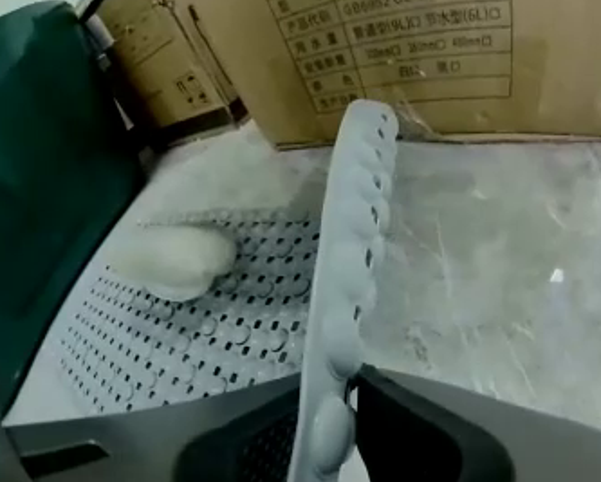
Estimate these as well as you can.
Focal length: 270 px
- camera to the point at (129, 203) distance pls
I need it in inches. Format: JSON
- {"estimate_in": 26.6}
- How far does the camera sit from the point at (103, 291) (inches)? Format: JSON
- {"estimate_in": 18.0}
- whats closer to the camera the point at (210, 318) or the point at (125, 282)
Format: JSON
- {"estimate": "point at (210, 318)"}
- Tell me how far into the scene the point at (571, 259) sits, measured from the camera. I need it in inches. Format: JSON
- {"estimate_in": 6.7}
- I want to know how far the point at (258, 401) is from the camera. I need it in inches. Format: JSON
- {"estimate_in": 3.2}
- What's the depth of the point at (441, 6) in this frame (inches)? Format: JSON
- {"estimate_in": 8.1}
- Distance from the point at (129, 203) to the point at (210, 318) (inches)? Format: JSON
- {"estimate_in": 21.2}
